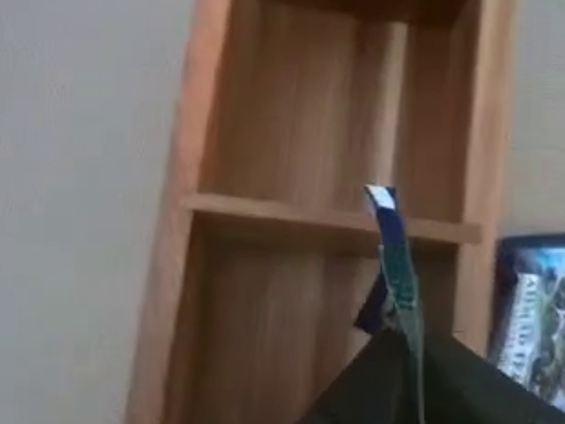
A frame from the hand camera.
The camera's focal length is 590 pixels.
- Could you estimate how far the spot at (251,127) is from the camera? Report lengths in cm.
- Roughly 18.7 centimetres.
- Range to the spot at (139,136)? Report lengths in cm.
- Roughly 19.7 centimetres.
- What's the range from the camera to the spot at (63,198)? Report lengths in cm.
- Roughly 19.4 centimetres.
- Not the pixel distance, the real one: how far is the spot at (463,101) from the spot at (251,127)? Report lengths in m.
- Roughly 0.066 metres.
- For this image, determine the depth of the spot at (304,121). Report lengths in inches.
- Roughly 7.4 inches.
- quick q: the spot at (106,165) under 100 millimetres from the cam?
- No.
